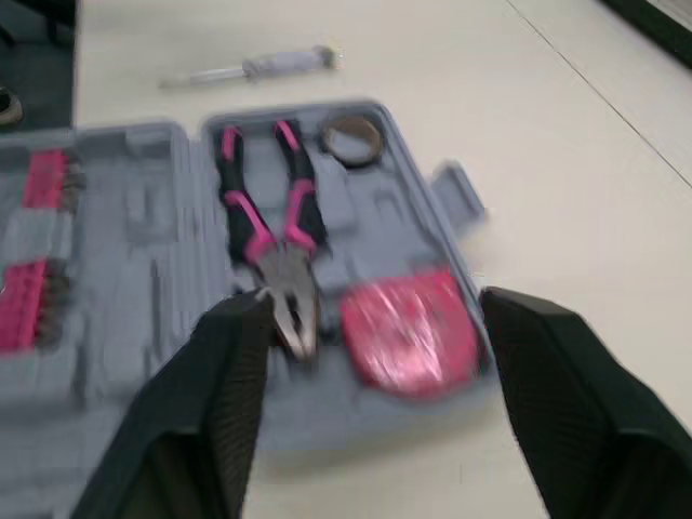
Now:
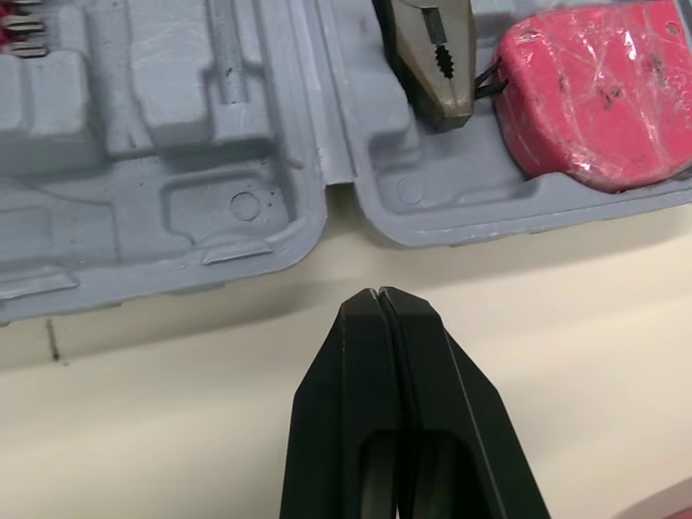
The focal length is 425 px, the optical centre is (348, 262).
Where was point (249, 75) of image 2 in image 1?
[173, 345]
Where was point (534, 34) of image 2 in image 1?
[355, 301]
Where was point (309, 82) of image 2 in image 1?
hidden
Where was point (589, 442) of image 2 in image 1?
out of view
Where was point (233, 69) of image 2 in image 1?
[163, 344]
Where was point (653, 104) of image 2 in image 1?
[435, 336]
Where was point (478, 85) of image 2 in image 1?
[325, 334]
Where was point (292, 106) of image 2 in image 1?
hidden
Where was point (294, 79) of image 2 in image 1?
hidden
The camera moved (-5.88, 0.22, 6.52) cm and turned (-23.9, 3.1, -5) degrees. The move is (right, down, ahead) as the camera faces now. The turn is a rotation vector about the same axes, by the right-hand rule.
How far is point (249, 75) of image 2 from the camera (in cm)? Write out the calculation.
Match in image 1: (173, 345)
Lens distortion: small
Without the rotation = (173, 345) rotated by (23.9, -3.1, 5) degrees = (144, 148)
Disparity in x = 144 - 249 = -105 px
Pixels from centre = 144 - 348 = -204 px
Depth = (focal length × move right - pixels from centre × move ahead) / disparity = (425 × (-5.88) - (-204) × 6.52) / (-105) = (-2499 - (-1330.08)) / (-105) = -1168.92 / (-105) = 11.1 cm
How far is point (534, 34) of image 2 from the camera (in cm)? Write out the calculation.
Match in image 1: (355, 301)
Lens distortion: small
Without the rotation = (355, 301) rotated by (23.9, -3.1, 5) degrees = (336, 118)
Disparity in x = 336 - 534 = -198 px
Pixels from centre = 336 - 348 = -12 px
Depth = (focal length × move right - pixels from centre × move ahead) / disparity = (425 × (-5.88) - (-12) × 6.52) / (-198) = (-2499 - (-78.24)) / (-198) = -2420.76 / (-198) = 12.2 cm
